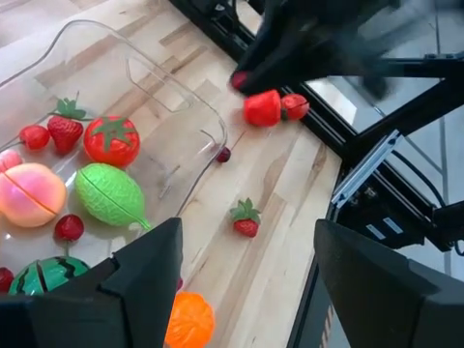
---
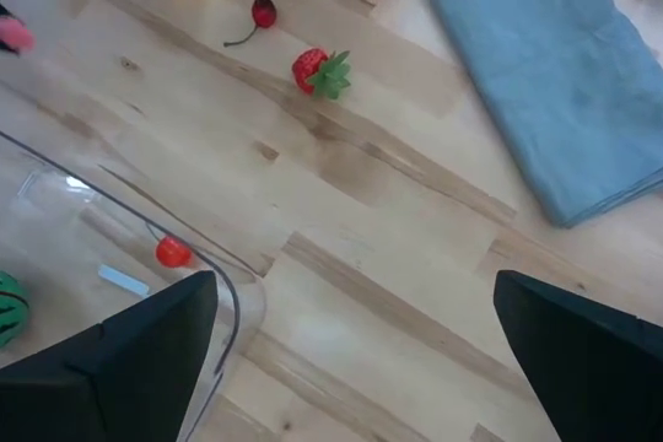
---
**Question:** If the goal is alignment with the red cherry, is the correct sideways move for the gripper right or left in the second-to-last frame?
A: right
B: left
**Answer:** B

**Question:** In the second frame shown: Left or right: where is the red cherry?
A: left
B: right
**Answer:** A

